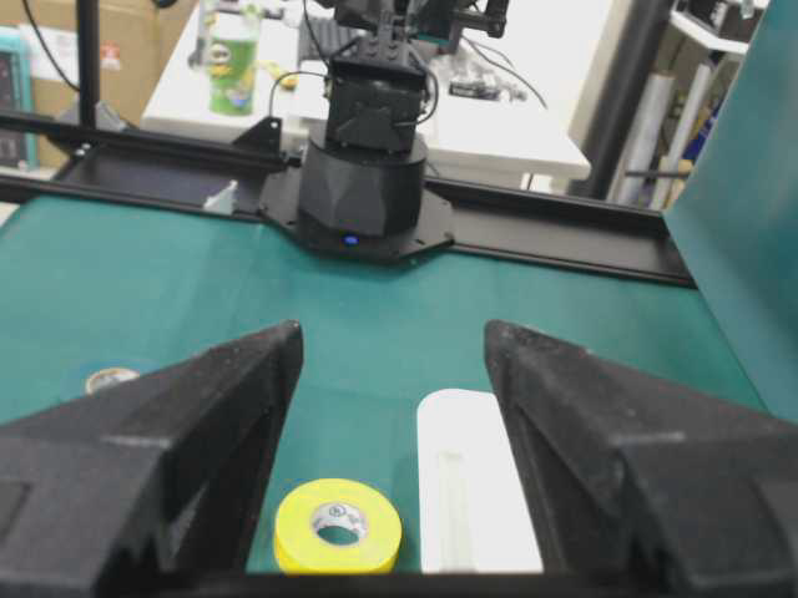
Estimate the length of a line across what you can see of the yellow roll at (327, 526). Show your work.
Actual span: about 7.4 cm
Edges: (274, 526), (402, 526)
Span in the image = 402 - 274 = 128 px
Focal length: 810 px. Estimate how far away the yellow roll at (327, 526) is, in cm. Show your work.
Depth = focal length * actual span / span in the image = 810 * 7.4 / 128 = 46.8 cm
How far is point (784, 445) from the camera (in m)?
0.085
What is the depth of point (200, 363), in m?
0.121
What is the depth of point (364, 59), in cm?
72.9
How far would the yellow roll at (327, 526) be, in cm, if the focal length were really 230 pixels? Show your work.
Depth = focal length * actual span / span in the image = 230 * 7.4 / 128 = 13.3 cm
